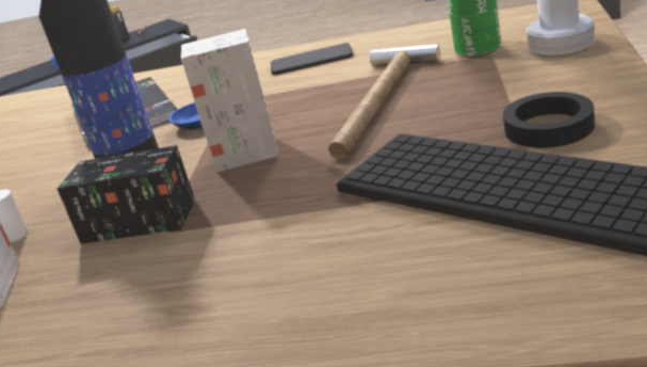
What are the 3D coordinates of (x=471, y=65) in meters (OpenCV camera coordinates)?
(0.224, -0.178, 1.120)

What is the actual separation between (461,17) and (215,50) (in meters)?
0.41

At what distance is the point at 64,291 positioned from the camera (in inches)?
31.47

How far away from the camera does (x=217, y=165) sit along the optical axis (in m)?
0.97

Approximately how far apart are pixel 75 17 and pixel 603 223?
0.66 m

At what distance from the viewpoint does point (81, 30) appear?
93.3cm

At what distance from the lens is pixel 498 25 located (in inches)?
44.81

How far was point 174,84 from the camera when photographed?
4.446 ft

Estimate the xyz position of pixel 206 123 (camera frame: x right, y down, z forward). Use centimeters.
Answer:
(-14.9, -7.7, 94.7)

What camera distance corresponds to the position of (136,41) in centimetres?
242.0

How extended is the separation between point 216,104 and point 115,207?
183 mm

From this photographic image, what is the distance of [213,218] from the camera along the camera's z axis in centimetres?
87.1

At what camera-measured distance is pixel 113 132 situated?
99.6 cm

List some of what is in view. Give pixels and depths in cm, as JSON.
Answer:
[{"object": "hammer", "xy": [379, 91], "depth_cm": 104.8}, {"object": "box", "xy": [229, 99], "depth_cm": 93.8}, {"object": "phone", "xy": [311, 59], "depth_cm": 128.8}, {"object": "keyboard", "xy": [533, 191], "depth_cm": 74.0}]

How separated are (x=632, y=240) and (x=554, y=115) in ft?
1.00
